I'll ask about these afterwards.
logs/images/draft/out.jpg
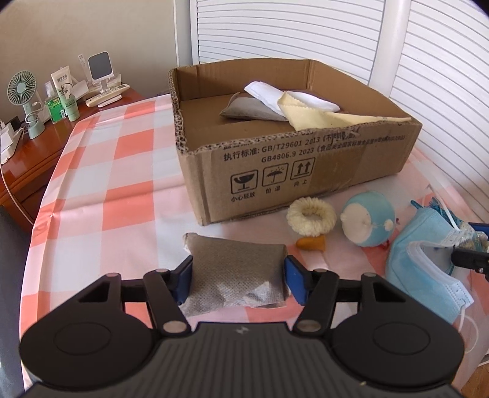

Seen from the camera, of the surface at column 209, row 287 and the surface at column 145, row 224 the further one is the surface at column 145, row 224.
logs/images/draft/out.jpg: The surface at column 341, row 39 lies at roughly 37 centimetres from the camera.
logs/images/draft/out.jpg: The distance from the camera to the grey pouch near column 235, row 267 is 13 centimetres.
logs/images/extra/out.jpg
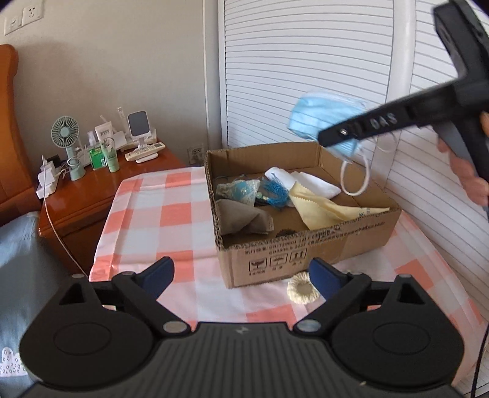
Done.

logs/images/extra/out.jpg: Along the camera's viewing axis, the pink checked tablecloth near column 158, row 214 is 38 centimetres out.
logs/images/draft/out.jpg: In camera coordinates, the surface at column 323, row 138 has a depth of 15 centimetres.
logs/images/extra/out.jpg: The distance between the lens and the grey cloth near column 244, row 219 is 30 centimetres.
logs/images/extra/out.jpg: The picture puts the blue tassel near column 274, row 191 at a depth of 37 centimetres.
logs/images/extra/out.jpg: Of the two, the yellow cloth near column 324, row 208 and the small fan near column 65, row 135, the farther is the small fan.
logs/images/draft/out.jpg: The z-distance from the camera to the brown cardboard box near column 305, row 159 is 16 centimetres.
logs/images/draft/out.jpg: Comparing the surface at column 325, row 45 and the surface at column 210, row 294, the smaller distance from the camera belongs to the surface at column 210, row 294.
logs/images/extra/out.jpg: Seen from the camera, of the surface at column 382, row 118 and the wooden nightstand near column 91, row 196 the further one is the wooden nightstand near column 91, row 196.
